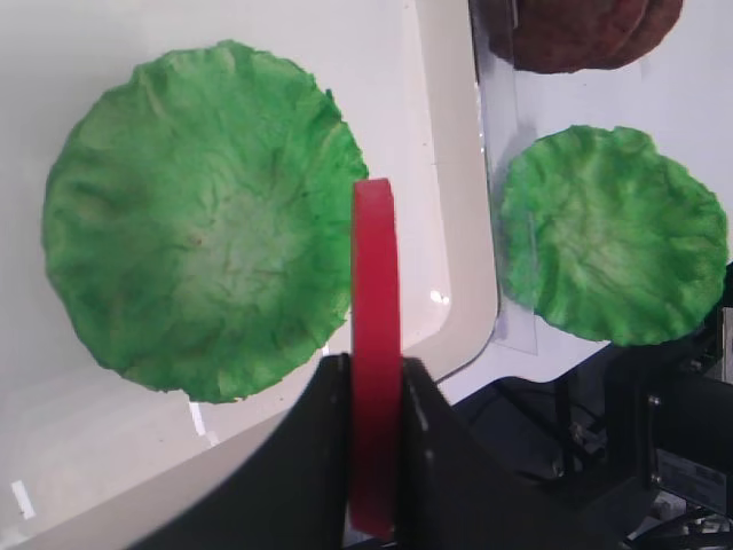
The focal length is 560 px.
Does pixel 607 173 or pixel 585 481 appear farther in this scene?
pixel 585 481

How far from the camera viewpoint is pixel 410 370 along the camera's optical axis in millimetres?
108

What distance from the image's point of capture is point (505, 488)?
7.1 centimetres

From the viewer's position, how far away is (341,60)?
0.805 ft

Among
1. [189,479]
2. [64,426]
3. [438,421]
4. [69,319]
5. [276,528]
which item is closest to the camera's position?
[276,528]

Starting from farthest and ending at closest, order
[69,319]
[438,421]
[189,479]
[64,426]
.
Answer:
1. [189,479]
2. [64,426]
3. [69,319]
4. [438,421]

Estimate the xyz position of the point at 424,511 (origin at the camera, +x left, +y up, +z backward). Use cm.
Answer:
(-0.7, -3.1, -6.7)

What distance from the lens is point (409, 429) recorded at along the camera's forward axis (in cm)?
8.9

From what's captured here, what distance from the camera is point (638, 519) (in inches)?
18.48

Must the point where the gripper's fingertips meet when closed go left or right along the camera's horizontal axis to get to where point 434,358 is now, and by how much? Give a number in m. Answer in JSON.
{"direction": "right", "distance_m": 0.033}

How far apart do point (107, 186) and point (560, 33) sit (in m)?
0.193

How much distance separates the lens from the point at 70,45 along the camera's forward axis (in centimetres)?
17.7

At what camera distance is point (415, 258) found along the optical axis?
0.290 m

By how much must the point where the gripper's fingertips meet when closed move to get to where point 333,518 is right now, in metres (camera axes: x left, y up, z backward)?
(0.006, -0.010, 0.041)

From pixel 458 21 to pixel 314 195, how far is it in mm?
115

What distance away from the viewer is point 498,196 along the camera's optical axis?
1.001ft

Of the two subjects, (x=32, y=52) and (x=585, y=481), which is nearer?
(x=32, y=52)

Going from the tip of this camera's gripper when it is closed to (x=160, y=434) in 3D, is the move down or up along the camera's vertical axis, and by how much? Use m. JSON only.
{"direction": "down", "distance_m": 0.041}

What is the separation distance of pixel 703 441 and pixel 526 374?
17.9 centimetres

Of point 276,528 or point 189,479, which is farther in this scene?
point 189,479

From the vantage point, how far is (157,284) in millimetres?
181

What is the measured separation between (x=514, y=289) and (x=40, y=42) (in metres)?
0.248

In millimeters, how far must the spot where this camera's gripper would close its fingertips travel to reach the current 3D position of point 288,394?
136

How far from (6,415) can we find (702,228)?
28.8cm

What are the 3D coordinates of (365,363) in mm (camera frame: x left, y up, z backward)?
(0, -20, -100)

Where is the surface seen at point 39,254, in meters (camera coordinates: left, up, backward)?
(0.104, -0.002, -0.179)

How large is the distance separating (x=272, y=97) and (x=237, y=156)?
0.024m
